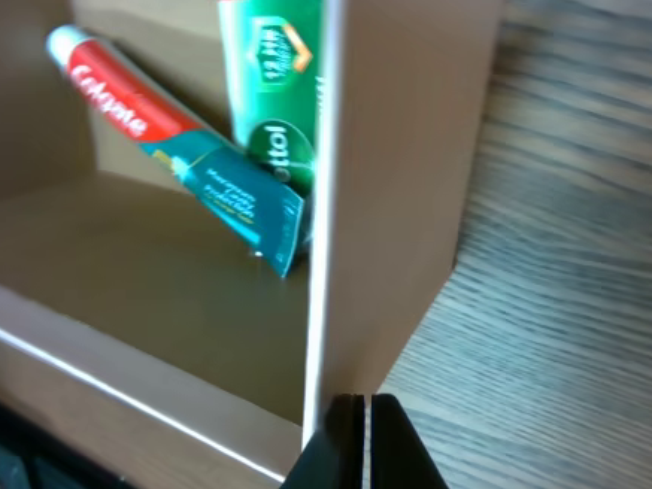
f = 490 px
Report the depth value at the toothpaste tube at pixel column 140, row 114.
About 182 mm.
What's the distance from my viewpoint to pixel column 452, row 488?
About 218 mm.
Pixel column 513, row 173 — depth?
About 154 mm.
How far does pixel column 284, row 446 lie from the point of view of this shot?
About 113 mm.
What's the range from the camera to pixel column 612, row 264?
About 149 mm.
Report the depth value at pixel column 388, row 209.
About 100 mm.
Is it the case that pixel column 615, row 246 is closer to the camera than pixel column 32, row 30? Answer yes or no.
Yes.
